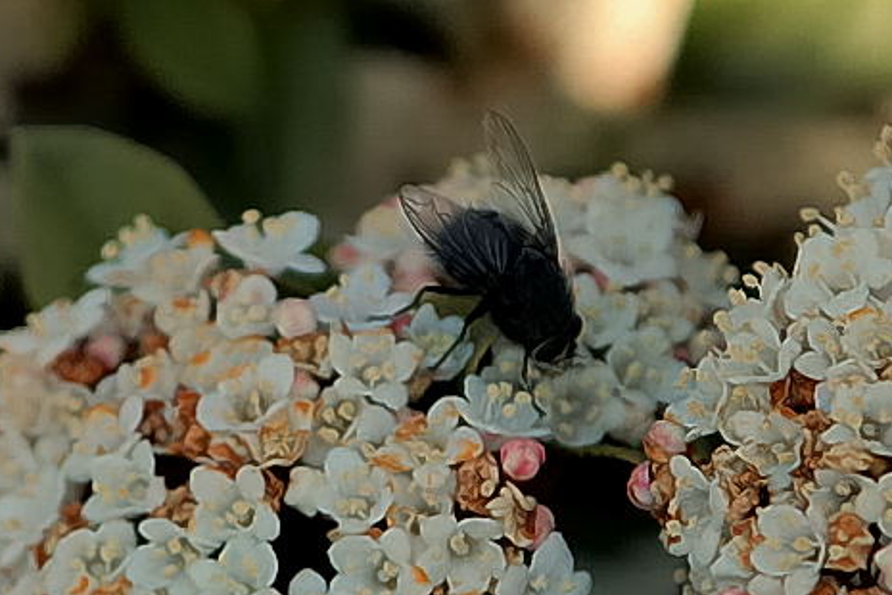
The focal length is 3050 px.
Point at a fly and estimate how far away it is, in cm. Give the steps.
Pixel: (503, 252)
Endpoints: (486, 114), (551, 363)
Size in the image = sqrt((551 - 486)**2 + (363 - 114)**2) = 257 px
Physical size ~ 1.6 cm
Depth = focal length * physical size / size in the image = 3050 * 1.6 / 257 = 19.0 cm
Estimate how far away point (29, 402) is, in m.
0.200
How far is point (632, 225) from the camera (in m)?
0.205
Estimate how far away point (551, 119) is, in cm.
27.6
